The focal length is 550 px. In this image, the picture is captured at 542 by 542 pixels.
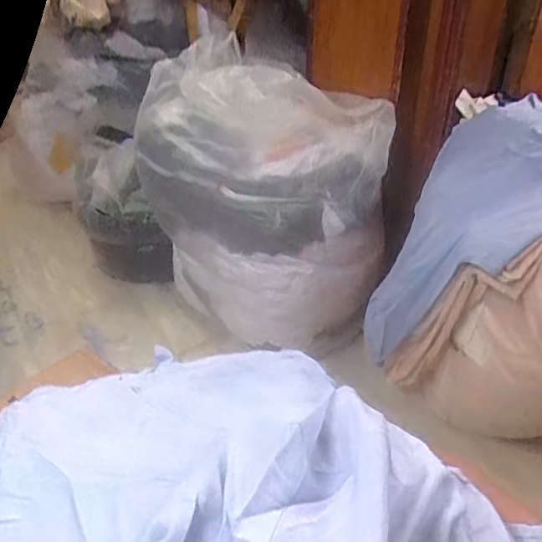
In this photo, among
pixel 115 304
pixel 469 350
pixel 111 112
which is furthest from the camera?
pixel 111 112

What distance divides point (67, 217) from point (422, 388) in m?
1.270

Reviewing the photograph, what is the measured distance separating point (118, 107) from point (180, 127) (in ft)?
1.932

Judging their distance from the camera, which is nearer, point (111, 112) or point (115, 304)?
point (115, 304)

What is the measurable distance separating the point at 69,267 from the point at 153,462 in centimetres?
137.7

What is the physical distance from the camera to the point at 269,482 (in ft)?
1.056

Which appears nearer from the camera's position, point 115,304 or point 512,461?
point 512,461

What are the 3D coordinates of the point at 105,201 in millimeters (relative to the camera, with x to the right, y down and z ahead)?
(-424, -177, 1404)

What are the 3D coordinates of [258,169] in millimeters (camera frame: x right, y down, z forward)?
(-26, -206, 1111)

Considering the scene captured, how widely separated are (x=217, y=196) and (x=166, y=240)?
1.077 feet

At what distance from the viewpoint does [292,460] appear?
338 millimetres

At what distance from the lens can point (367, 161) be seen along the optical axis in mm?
1101

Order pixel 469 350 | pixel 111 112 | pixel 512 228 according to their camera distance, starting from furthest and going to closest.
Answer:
pixel 111 112 > pixel 469 350 > pixel 512 228

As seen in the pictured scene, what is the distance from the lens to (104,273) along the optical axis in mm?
1576

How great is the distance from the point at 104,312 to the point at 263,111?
2.406ft

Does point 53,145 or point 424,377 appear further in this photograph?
point 53,145

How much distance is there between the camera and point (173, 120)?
45.57 inches

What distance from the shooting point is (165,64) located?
1220 millimetres

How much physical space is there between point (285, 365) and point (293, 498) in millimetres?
154

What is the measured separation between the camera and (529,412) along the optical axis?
40.50 inches

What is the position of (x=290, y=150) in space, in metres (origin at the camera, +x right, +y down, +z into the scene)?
(0.039, -0.240, 1.096)

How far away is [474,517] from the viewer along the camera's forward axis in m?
0.372

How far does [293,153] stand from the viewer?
109.2 cm
